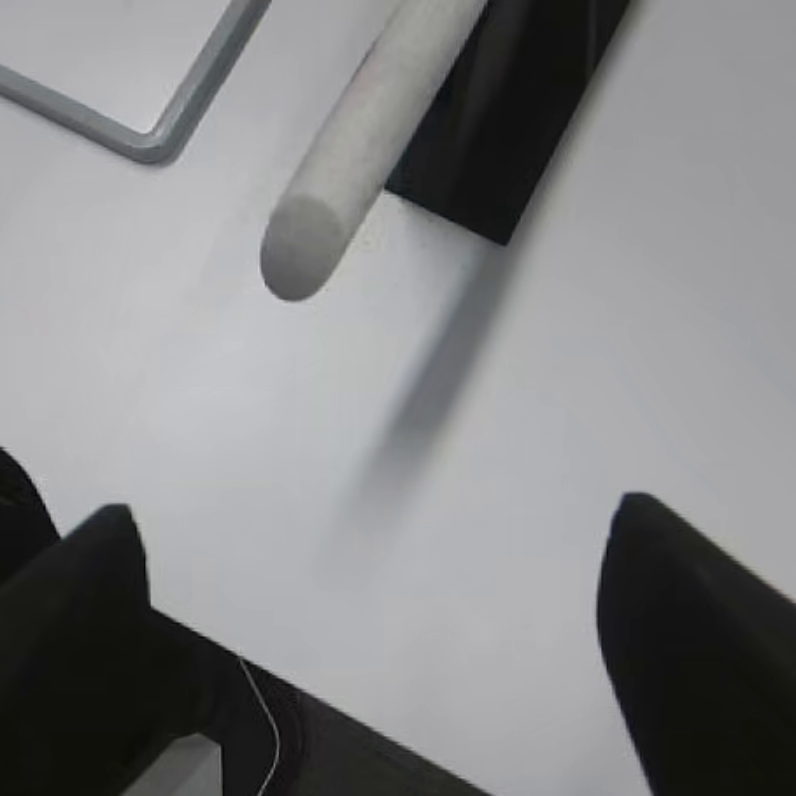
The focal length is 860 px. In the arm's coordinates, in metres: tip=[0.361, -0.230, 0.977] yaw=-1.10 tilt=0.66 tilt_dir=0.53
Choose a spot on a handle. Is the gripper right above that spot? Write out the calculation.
Handle: at (358, 148)
Where the gripper would land: (398, 580)
Gap right in the image ≈ -0.005 m
Gap up in the image ≈ 0.091 m
Image right, in the arm's axes = (cos(yaw), sin(yaw)) = (cos(-1.10), sin(-1.10)) = (0.454, -0.891)
Image up, in the arm's axes = (-sin(yaw), cos(yaw)) = (0.891, 0.454)
Move = gap right * image right + gap up * image up = -0.005 * (0.454, -0.891) + 0.091 * (0.891, 0.454) = (0.079, 0.046) m
Target = tip + move = (0.361, -0.230) + (0.079, 0.046) = (0.440, -0.184) m
Distance to move = sqrt(0.079^2 + 0.046^2) = 0.091 m
Lined up (within 0.02 m)? 0.091 >= 0.02, so no
